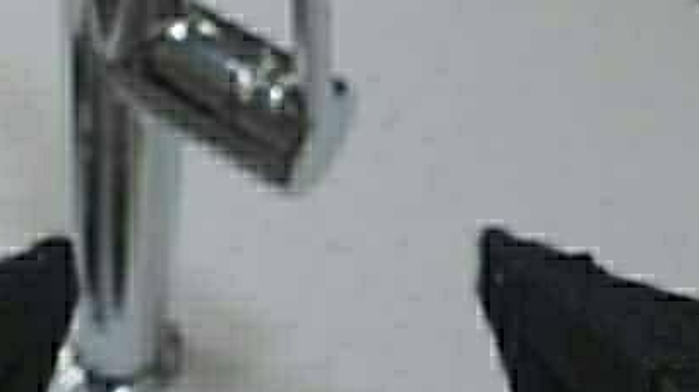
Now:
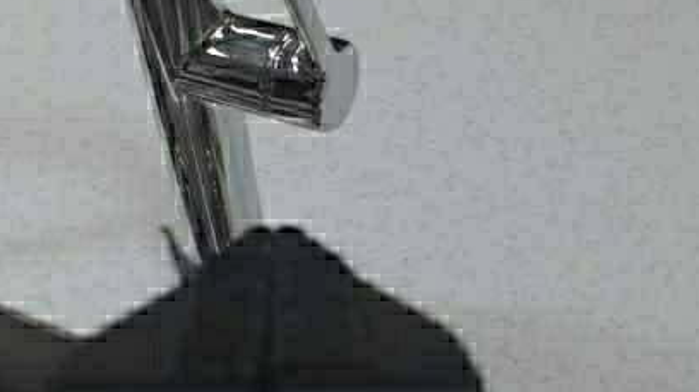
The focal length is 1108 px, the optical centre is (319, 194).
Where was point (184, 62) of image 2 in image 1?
[125, 54]
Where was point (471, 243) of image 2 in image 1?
[416, 331]
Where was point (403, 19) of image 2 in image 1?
[386, 32]
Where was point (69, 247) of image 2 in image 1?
out of view
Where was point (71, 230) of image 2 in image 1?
out of view
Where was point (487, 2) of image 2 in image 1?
[486, 36]
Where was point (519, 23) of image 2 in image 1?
[518, 70]
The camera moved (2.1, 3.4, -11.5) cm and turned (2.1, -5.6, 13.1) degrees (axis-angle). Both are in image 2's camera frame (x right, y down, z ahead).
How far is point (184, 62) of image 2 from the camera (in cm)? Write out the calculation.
Match in image 1: (125, 54)
Lens distortion: small
With the camera's turn undone = (125, 54) rotated by (-2.1, 5.6, -13.1) degrees = (213, 131)
Shift in y = 131 - 62 = 69 px
Pixels from centre = 131 - 194 = -63 px
Depth = (focal length · move down - pixels from centre · move ahead) / shift = (1108 · 3.4 - (-63) · (-11.5)) / 69 = (3767.2 - 724.5) / 69 = 3042.7 / 69 = 44.1 cm
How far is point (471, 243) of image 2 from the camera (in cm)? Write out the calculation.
Match in image 1: (416, 331)
Lens distortion: small
With the camera's turn undone = (416, 331) rotated by (-2.1, 5.6, -13.1) degrees = (560, 336)
Shift in y = 336 - 243 = 93 px
Pixels from centre = 336 - 194 = 142 px
Depth = (focal length · move down - pixels from centre · move ahead) / shift = (1108 · 3.4 - 142 · (-11.5)) / 93 = (3767.2 - (-1633)) / 93 = 5400.2 / 93 = 58.1 cm
